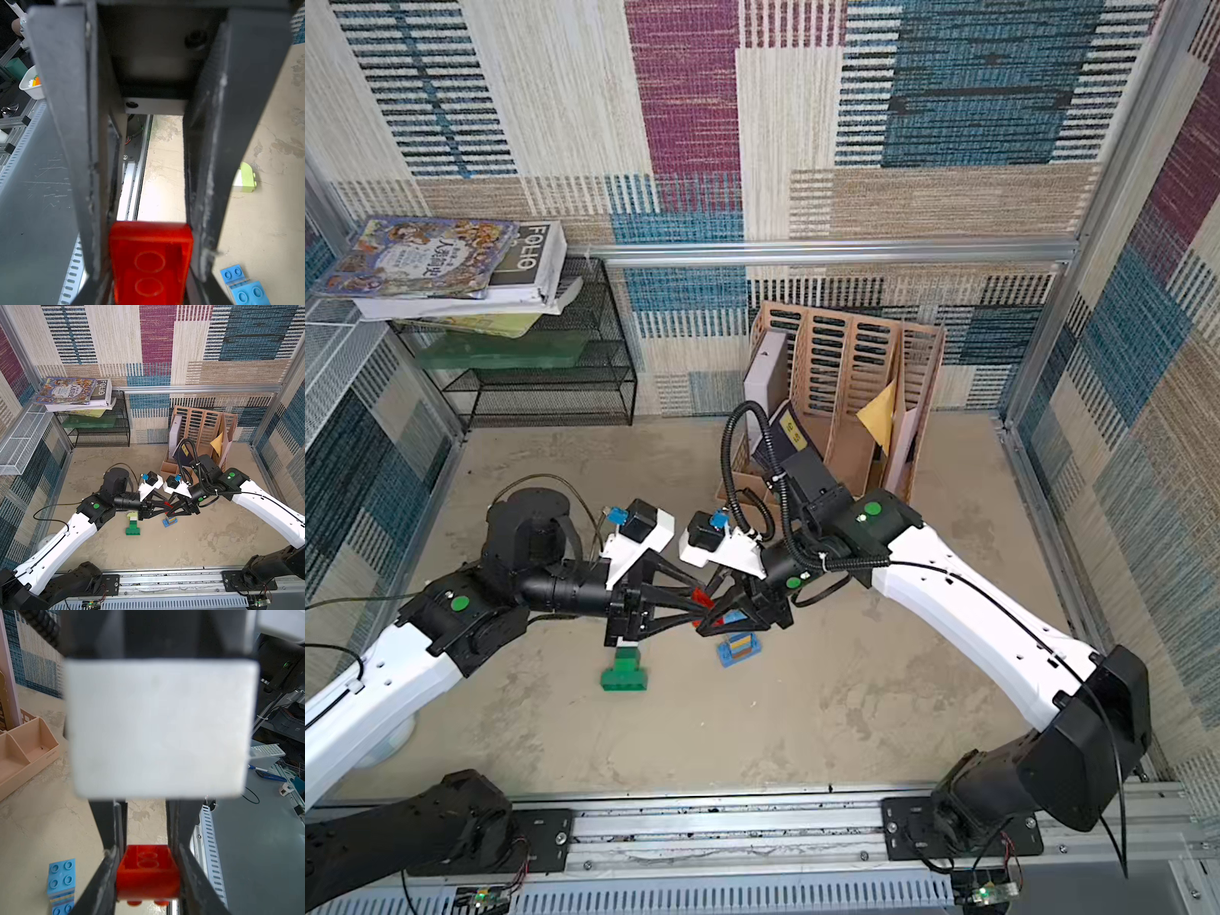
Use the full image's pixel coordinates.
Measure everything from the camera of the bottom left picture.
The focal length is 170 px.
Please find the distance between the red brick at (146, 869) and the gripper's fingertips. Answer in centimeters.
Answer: 1.1
